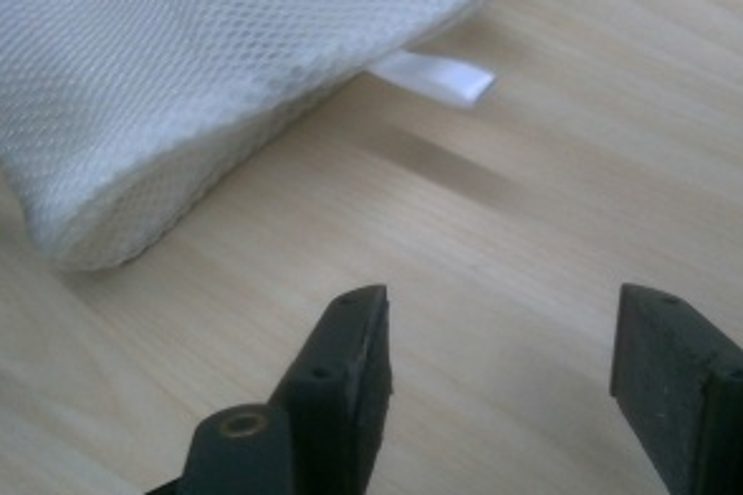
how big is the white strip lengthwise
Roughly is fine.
I'd say 3 cm.
